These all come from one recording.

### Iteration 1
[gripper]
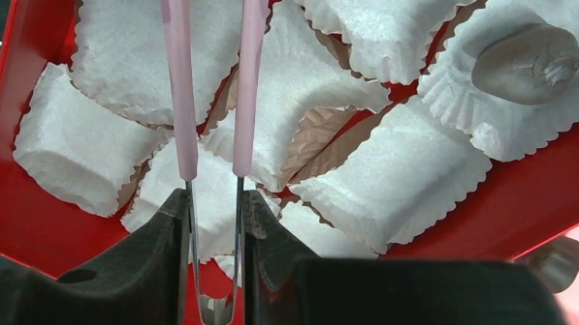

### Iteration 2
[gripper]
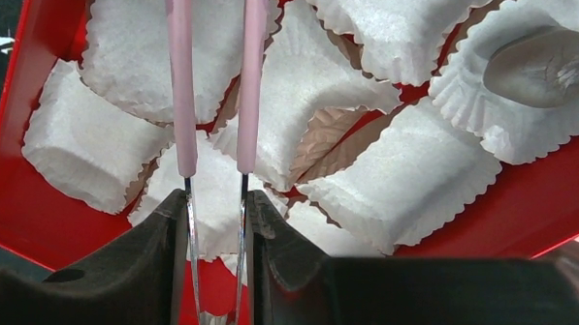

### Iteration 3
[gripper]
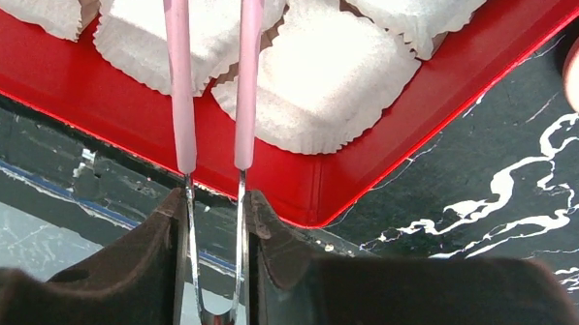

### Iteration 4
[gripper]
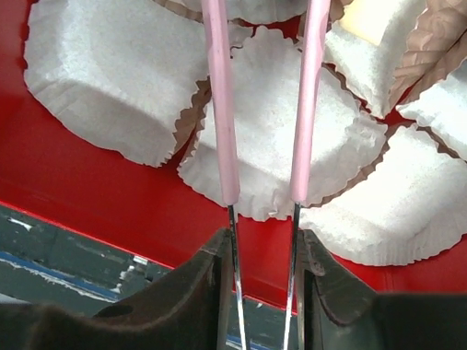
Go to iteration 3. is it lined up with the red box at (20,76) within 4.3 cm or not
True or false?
False

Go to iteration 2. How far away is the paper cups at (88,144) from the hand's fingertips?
Approximately 11.7 cm

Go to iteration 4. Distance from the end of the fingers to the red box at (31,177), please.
Approximately 9.1 cm

